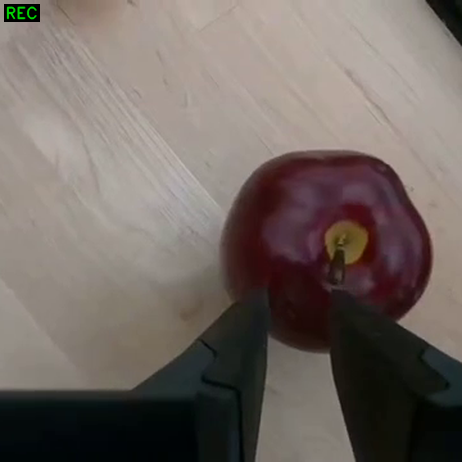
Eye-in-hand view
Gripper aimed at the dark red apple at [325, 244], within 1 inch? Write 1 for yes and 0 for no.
1
